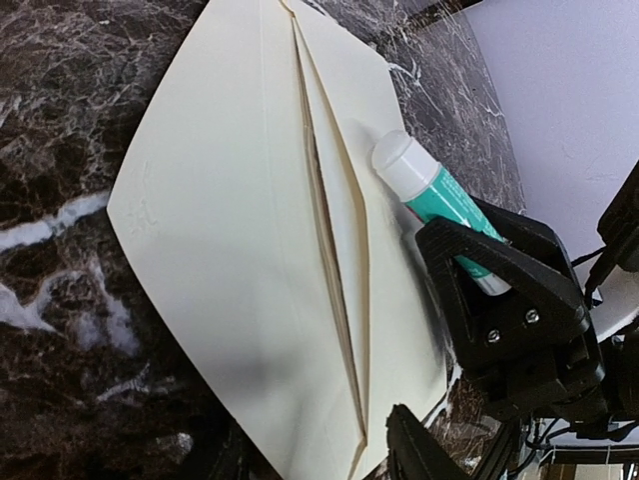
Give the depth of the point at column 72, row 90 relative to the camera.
7.4 centimetres.

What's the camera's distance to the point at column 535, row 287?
11.9 centimetres.

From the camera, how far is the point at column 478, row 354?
14.5 centimetres.

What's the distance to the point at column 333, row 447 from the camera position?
12.1 centimetres.

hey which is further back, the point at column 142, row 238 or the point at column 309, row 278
The point at column 309, row 278.

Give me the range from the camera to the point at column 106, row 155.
8.1 centimetres.

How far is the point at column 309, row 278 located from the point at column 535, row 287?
9.4 centimetres.

